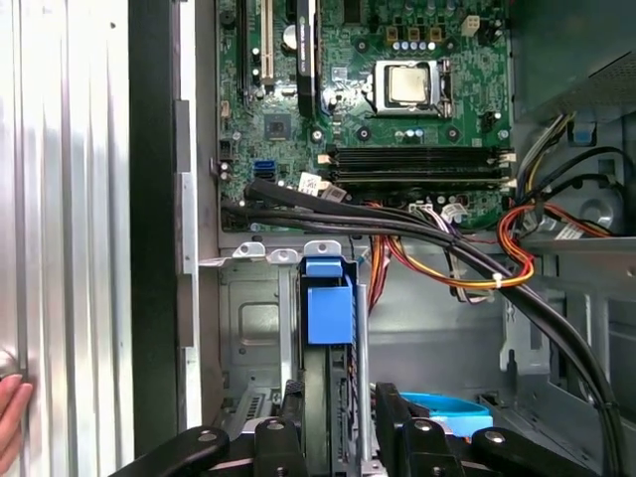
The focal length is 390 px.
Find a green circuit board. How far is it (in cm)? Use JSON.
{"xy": [352, 47], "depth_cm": 32.7}
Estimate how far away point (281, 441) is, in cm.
9.9
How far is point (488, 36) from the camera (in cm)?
33.0
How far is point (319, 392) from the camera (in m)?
0.186
